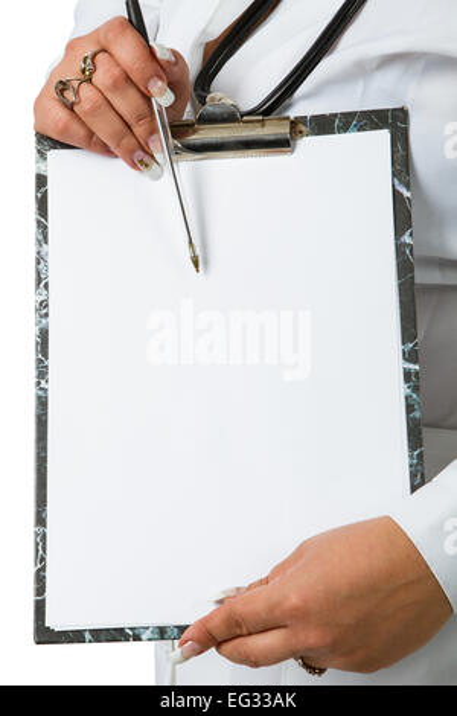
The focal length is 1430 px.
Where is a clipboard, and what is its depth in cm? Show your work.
Position in the image: (405, 314)
Opposite edges: (35, 639), (405, 113)
Size in pixels = √((405 − 35)² + (639 − 113)²) = 643 px
Real size ≈ 38.0 cm
Distance = focal length × real size ÷ size in pixels = 1430 × 38.0 ÷ 643 = 84.5 cm
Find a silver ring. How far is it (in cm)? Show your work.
Position in the image: (76, 81)
Opposite edges: (63, 104), (98, 51)
Size in pixels = √((98 − 63)² + (104 − 51)²) = 64 px
Real size ≈ 3.8 cm
Distance = focal length × real size ÷ size in pixels = 1430 × 3.8 ÷ 64 = 84.9 cm
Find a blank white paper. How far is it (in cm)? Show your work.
Position in the image: (215, 373)
Opposite edges: (128, 625), (306, 140)
Size in pixels = √((306 − 128)² + (625 − 140)²) = 517 px
Real size ≈ 30.6 cm
Distance = focal length × real size ÷ size in pixels = 1430 × 30.6 ÷ 517 = 84.6 cm
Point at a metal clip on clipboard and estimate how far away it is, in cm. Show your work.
Position in the image: (232, 133)
Opposite edges: (172, 134), (305, 133)
Size in pixels = √((305 − 172)² + (134 − 133)²) = 133 px
Real size ≈ 7.9 cm
Distance = focal length × real size ÷ size in pixels = 1430 × 7.9 ÷ 133 = 84.9 cm
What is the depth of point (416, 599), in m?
0.800
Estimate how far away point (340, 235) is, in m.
0.847
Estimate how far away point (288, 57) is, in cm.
88.4
